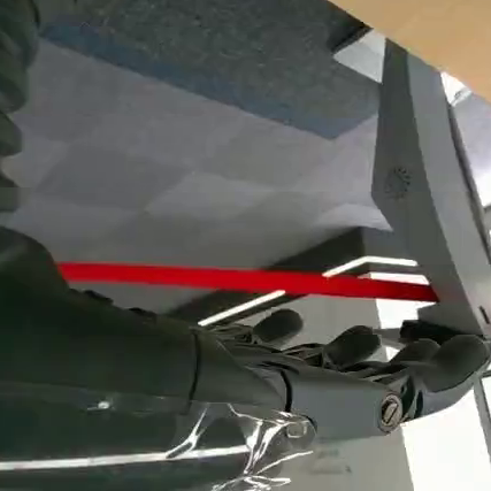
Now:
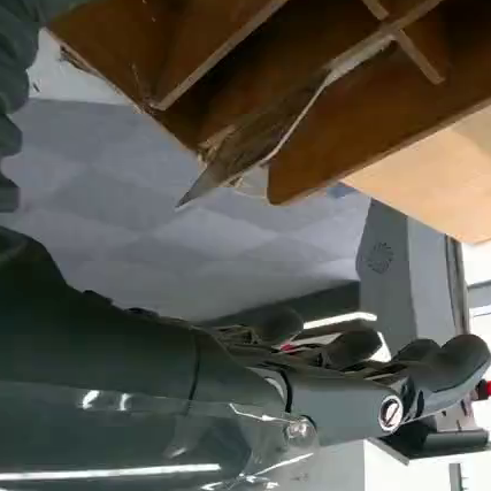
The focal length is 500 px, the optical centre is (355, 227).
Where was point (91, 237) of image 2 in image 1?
[87, 222]
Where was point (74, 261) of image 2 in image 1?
[73, 250]
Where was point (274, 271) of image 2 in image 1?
[275, 229]
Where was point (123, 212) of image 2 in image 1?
[117, 189]
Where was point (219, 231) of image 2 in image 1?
[216, 195]
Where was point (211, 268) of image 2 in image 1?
[212, 236]
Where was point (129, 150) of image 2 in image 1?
[115, 119]
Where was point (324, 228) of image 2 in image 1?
[322, 175]
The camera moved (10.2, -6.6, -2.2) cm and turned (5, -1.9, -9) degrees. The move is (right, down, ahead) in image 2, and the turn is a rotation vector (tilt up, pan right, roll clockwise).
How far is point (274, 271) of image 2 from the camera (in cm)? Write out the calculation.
Same point in image 1: (275, 229)
Lens distortion: small
With the camera's turn undone = (275, 229) rotated by (-5, 1.9, 9) degrees = (289, 261)
Parallax in x = 289 - 274 = 15 px
Pixels from centre = 289 - 355 = -66 px
Depth = (focal length * move right - pixels from centre * move ahead) / parallax = (500 * 10.2 - (-66) * (-2.2)) / 15 = (5100 - 145.2) / 15 = 4954.8 / 15 = 330.3 cm
